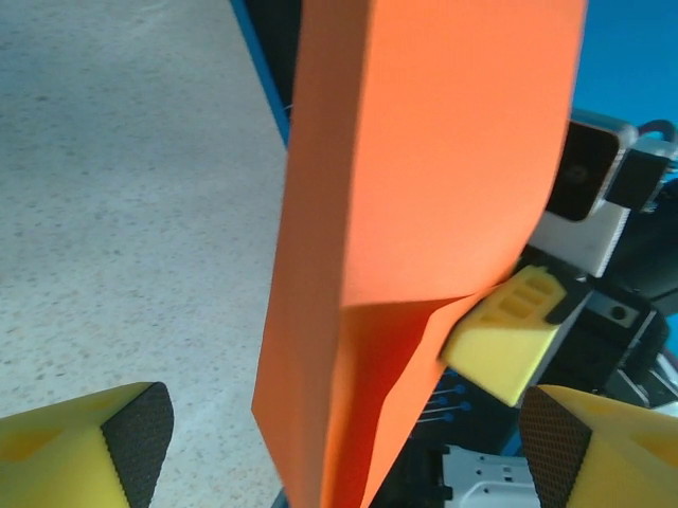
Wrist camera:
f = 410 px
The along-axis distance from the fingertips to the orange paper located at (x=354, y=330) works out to 1.6 cm.
